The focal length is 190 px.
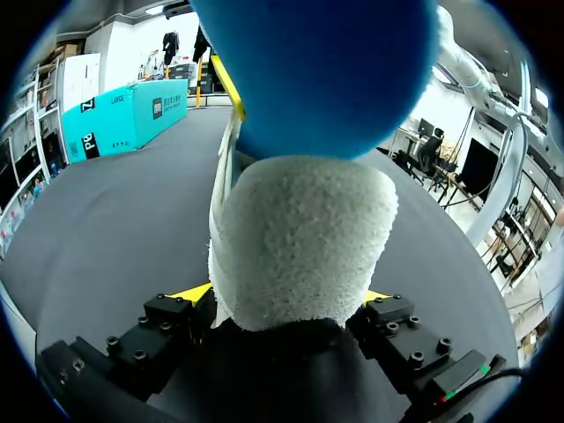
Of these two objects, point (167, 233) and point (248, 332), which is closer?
point (248, 332)

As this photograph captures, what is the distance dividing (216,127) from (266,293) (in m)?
0.51

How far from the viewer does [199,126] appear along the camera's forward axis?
1.494ft

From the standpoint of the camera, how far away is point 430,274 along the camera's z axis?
0.528ft

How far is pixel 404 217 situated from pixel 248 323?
27.6 cm

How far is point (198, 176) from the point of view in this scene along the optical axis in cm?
24.4

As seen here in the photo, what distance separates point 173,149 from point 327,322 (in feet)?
1.26

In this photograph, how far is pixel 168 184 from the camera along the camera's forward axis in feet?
0.72

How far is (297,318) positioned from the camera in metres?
0.06

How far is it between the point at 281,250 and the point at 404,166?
139.96 inches

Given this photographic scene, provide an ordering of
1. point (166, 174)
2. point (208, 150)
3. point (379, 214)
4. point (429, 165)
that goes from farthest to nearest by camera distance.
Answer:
point (429, 165)
point (208, 150)
point (166, 174)
point (379, 214)

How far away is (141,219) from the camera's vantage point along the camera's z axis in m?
0.16

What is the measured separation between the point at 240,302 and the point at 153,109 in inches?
19.73

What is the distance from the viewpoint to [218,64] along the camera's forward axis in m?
0.07

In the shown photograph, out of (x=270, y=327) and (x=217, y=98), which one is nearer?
(x=270, y=327)

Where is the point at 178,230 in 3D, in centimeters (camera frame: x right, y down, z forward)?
(-10.0, 1.4, 16.3)

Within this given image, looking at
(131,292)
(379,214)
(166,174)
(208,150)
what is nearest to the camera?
(379,214)

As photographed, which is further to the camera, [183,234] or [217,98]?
[217,98]

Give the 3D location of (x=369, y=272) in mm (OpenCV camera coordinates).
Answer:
(33, 21, 61)

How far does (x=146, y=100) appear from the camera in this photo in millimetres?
282

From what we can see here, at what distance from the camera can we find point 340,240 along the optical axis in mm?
54

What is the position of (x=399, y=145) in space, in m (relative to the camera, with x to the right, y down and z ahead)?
(2.661, -1.568, 3.327)

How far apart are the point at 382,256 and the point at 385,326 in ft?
0.45
